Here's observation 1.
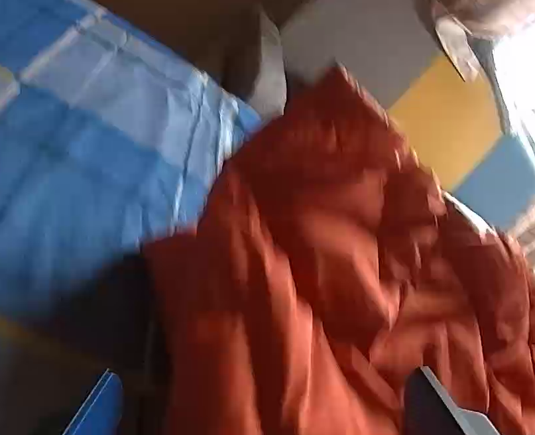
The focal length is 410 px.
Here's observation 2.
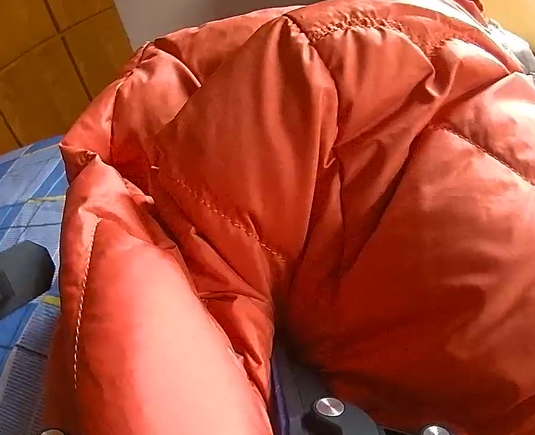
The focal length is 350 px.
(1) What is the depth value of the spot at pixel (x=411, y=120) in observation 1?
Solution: 109.4 cm.
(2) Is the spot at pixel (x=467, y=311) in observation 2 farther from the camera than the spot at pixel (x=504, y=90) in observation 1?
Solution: No.
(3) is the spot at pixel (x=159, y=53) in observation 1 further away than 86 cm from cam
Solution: No.
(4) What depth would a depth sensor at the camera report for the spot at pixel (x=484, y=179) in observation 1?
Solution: 124.4 cm.
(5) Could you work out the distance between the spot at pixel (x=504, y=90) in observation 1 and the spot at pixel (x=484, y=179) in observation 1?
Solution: 31.1 cm.
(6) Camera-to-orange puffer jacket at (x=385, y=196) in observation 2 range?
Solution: 11.1 cm.
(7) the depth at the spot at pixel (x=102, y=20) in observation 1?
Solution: 32.6 cm.
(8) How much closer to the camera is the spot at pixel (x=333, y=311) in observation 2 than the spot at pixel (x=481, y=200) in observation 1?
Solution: 118.1 cm.
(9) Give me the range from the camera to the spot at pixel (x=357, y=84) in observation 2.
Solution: 11.0 cm.
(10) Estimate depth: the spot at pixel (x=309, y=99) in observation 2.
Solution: 10.8 cm.
